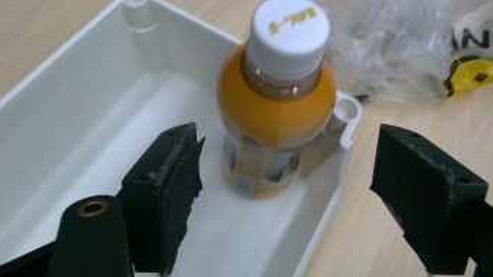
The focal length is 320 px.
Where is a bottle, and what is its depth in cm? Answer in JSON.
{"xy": [276, 85], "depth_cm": 12.8}
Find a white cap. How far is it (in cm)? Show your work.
Position in the image: (290, 26)
Edges: (250, 28), (324, 46)
Size in pixels = √((324 - 250)² + (46 - 28)²) = 76 px
Physical size ≈ 2.8 cm
Depth = focal length · physical size / size in pixels = 320 · 2.8 / 76 = 11.8 cm
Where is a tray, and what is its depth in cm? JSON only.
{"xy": [47, 152], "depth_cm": 23.6}
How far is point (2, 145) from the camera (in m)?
0.200
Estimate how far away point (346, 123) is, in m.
0.201
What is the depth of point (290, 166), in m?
0.212
